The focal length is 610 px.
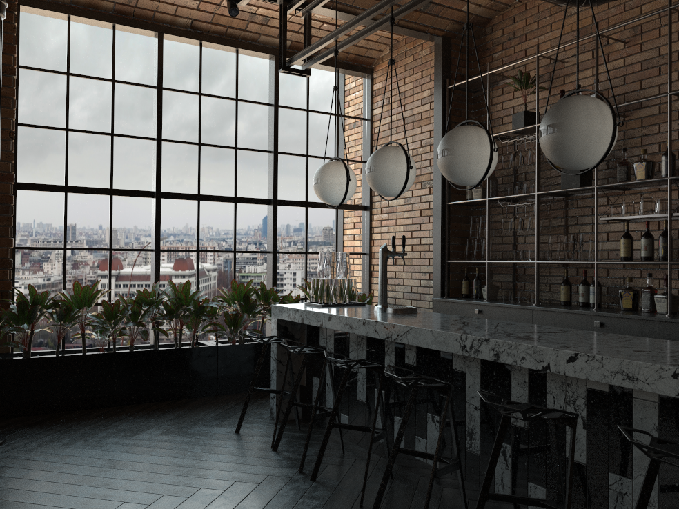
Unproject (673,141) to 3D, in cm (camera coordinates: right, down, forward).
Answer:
(244, -83, 448)

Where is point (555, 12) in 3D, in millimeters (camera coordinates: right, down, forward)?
(1904, -2135, 5376)

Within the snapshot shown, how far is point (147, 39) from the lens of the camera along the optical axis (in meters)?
5.88

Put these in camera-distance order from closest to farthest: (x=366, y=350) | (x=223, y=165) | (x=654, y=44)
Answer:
(x=366, y=350) < (x=654, y=44) < (x=223, y=165)

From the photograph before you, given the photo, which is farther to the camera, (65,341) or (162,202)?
(162,202)

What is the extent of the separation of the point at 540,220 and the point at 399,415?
2276 millimetres

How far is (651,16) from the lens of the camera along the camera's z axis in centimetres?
461

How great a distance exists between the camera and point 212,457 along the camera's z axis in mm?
3863

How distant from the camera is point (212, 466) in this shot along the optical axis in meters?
3.69

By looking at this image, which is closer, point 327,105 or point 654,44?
point 654,44

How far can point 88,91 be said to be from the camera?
18.4ft

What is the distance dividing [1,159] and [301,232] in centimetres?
296

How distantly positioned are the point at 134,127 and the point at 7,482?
136 inches

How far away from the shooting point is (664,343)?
2.69 metres

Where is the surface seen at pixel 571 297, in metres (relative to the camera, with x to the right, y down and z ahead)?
(1.88, 0.35, 4.98)

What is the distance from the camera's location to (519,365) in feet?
8.65

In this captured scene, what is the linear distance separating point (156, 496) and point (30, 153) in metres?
3.50

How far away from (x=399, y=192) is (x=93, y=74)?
3358mm

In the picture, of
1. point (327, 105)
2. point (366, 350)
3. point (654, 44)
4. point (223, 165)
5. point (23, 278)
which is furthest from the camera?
point (327, 105)

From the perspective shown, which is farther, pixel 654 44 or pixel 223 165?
pixel 223 165

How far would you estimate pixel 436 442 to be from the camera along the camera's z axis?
134 inches

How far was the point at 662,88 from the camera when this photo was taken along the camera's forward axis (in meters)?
4.53

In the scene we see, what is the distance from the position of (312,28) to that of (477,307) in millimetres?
3327
